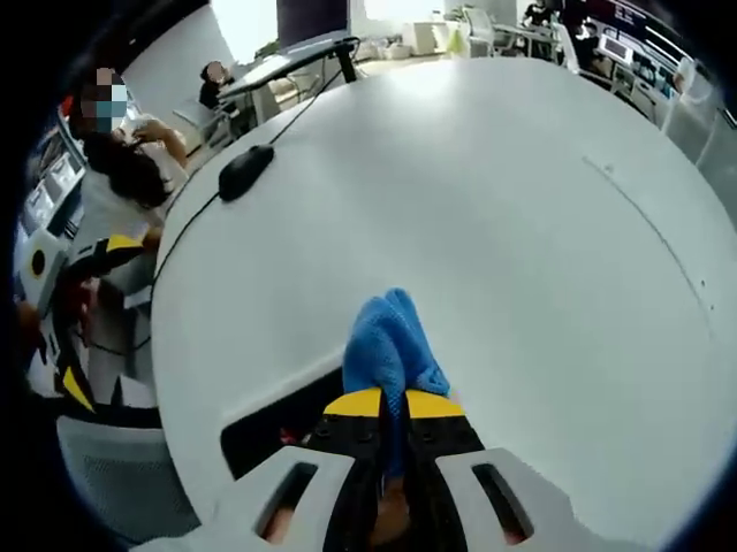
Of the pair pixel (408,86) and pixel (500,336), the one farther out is pixel (408,86).
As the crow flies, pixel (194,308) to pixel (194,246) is 10.1 centimeters.
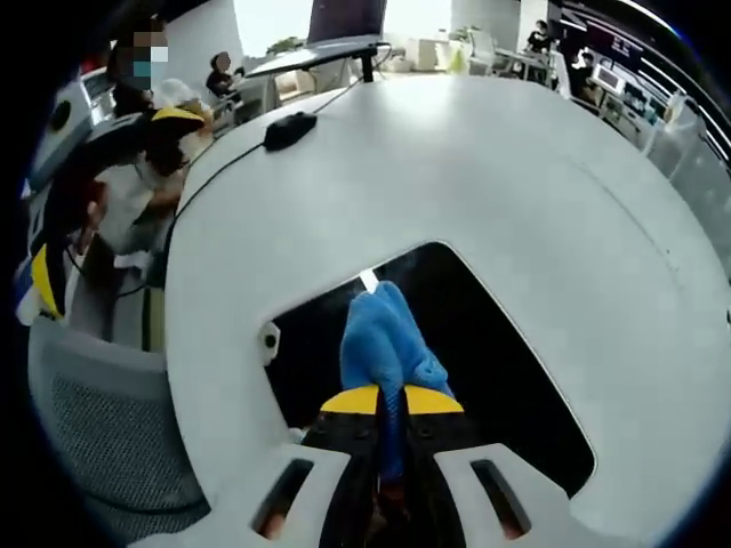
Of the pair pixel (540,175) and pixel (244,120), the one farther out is pixel (244,120).
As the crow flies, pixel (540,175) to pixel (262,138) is 43.1 centimeters.
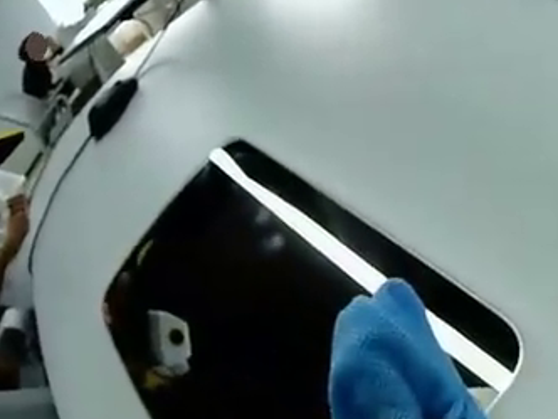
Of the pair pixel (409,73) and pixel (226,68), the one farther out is pixel (226,68).
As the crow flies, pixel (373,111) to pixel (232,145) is 10.0 centimeters.
